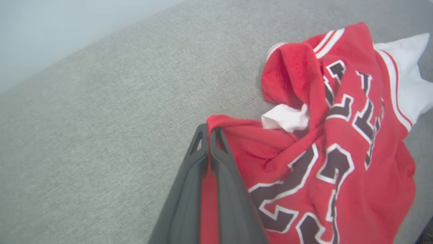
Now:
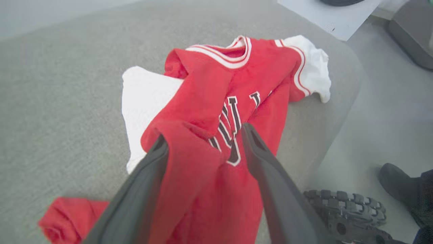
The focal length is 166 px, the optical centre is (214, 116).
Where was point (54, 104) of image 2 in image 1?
[185, 116]
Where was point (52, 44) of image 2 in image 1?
[163, 45]
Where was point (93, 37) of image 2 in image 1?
[201, 36]
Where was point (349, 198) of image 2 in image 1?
out of view
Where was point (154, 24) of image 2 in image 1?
[260, 17]
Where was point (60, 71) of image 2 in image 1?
[180, 77]
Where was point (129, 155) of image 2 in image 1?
hidden
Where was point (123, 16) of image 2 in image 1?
[223, 7]
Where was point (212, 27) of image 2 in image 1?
[326, 18]
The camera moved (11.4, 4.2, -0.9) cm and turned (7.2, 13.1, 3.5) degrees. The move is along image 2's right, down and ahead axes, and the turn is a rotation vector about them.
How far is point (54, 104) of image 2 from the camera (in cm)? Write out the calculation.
Same point in image 1: (185, 116)
Lens distortion: too large to triangulate
Depth by eye ≈ 19.1 cm
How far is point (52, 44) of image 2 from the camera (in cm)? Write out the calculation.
Same point in image 1: (163, 45)
Lens distortion: too large to triangulate
Depth by eye ≈ 24.7 cm
